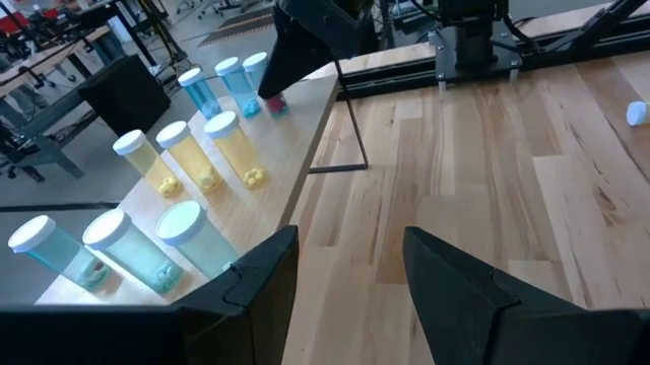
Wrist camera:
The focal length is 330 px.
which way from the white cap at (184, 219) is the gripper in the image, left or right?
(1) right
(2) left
(1)
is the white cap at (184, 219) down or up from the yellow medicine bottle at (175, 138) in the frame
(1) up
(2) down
(2)
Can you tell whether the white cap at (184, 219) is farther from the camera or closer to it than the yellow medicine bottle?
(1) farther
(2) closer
(2)
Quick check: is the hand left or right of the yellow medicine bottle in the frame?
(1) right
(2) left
(1)
